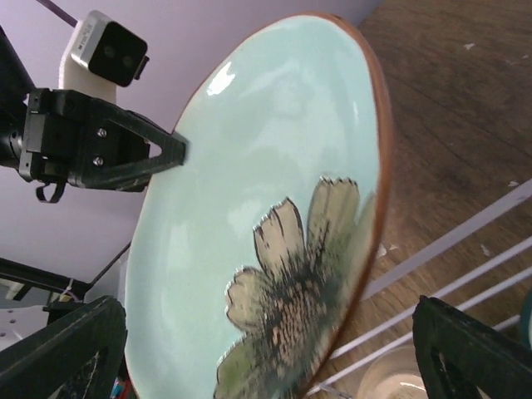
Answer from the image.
Input: i need to know: does the dish rack @ x=353, y=371 go farther from the camera or closer to the camera when it's moved to the mint-green plate @ x=213, y=222?
Output: Closer
Input: Does the mint-green plate @ x=213, y=222 appear to the left or to the right of the dish rack @ x=353, y=371 in the frame?
Output: Left
Input: Answer up or down. In the frame, which way is the dish rack @ x=353, y=371 from the mint-green plate @ x=213, y=222?
Output: Down
